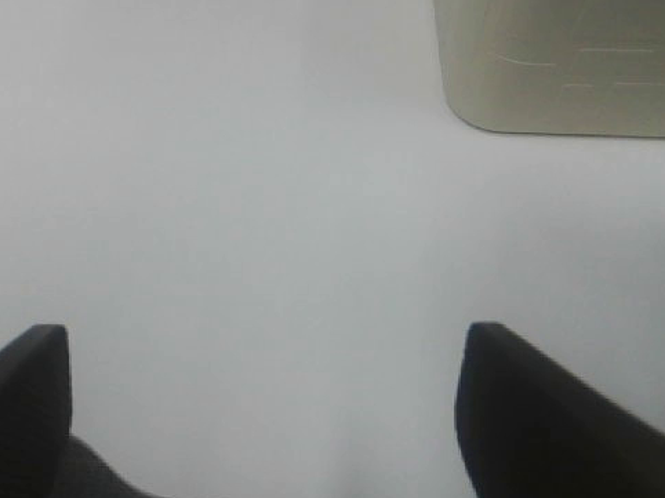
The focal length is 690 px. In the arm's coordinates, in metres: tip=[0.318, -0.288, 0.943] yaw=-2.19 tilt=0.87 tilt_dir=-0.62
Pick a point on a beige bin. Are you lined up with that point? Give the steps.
Beige bin: pixel (567, 25)
Going straight down, the gripper lands at: (250, 495)
Offset right in the picture ≈ 0.150 m
Offset up in the picture ≈ 0.200 m
Picture right, in the arm's axes = (cos(yaw), sin(yaw)) = (cos(-2.19), sin(-2.19)) = (-0.580, -0.814)
Picture up, in the arm's axes = (-sin(yaw), cos(yaw)) = (0.814, -0.580)
Move = offset right · picture right + offset up · picture up = 0.150 · (-0.580, -0.814) + 0.200 · (0.814, -0.580) = (0.076, -0.238) m
Goal = tip + move = (0.318, -0.288) + (0.076, -0.238) = (0.394, -0.526) m
Length of the move = √(0.076² + (-0.238)²) = 0.250 m
Lined up (within 0.02 m)? 0.250 ≥ 0.02, so no
